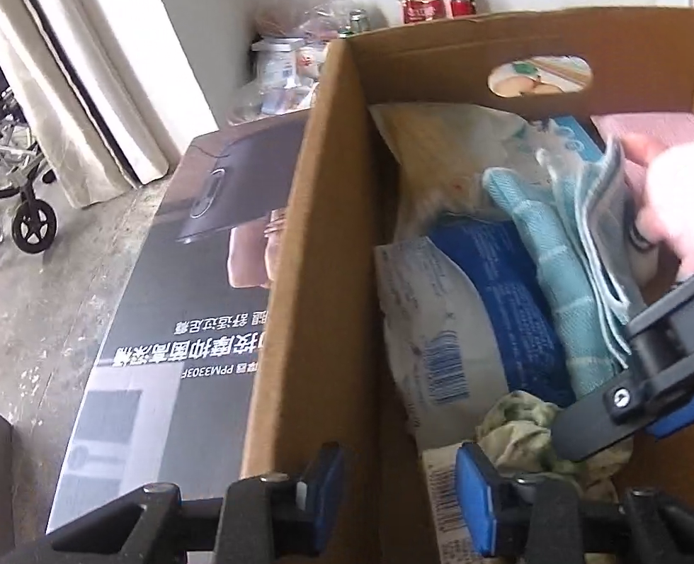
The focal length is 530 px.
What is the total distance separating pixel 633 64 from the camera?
33.7cm

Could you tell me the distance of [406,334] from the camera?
245 mm

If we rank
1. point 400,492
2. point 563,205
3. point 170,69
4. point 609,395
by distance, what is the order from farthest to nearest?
point 170,69
point 563,205
point 400,492
point 609,395

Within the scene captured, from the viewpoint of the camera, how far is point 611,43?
33.1 centimetres

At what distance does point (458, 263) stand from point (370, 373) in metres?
0.07

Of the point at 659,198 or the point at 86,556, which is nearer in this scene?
the point at 86,556

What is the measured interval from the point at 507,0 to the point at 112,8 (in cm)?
134.1

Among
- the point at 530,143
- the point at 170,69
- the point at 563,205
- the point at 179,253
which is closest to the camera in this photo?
the point at 563,205

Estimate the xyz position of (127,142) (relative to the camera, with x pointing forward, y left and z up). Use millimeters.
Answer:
(1592, 722, 463)

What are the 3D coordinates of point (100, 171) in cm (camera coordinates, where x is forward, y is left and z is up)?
(164.5, 84.0, 38.7)

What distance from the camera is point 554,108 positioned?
37.6 centimetres

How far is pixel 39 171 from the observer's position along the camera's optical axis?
1.75 metres

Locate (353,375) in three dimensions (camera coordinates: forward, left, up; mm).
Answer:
(206, -2, -37)

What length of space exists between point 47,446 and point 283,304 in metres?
1.22

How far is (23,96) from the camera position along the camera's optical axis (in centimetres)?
140.8

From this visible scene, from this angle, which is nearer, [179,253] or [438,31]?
[438,31]

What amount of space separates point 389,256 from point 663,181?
6.12 inches

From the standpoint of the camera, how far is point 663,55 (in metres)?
0.32

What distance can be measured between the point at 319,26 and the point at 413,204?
166.8cm

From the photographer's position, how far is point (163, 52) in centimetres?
144.0

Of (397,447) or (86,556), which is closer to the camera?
(86,556)

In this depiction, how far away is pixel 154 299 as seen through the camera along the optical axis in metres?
0.47

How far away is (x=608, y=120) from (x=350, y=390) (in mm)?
306
